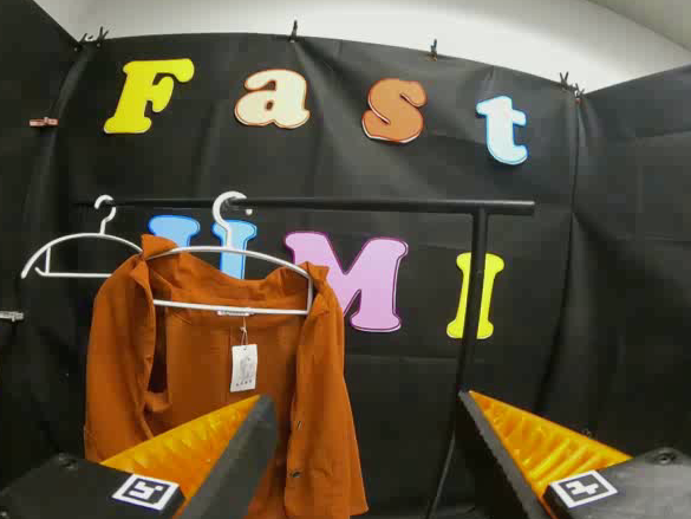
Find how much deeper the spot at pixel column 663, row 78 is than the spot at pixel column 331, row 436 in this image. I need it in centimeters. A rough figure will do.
20
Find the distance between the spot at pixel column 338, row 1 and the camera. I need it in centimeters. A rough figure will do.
124
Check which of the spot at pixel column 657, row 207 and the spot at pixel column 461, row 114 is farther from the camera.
spot at pixel column 461, row 114
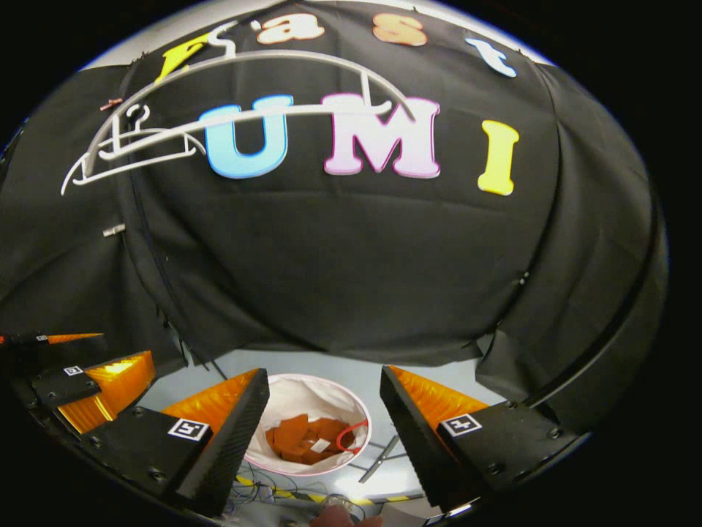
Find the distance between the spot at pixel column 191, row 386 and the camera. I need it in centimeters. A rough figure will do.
92
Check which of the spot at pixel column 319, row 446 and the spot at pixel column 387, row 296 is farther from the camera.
spot at pixel column 387, row 296
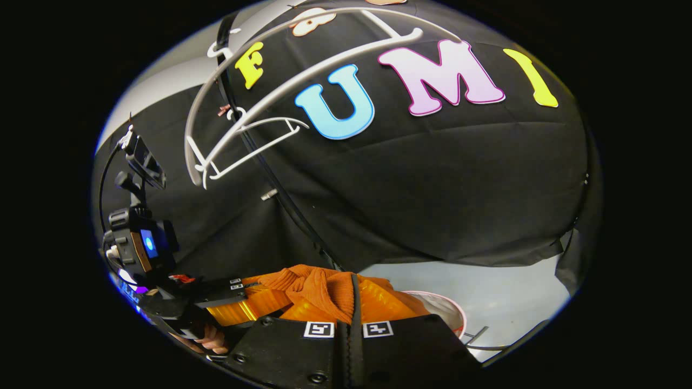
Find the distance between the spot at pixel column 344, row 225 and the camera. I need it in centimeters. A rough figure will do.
103
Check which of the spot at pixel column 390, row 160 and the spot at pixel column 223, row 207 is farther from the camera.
spot at pixel column 223, row 207
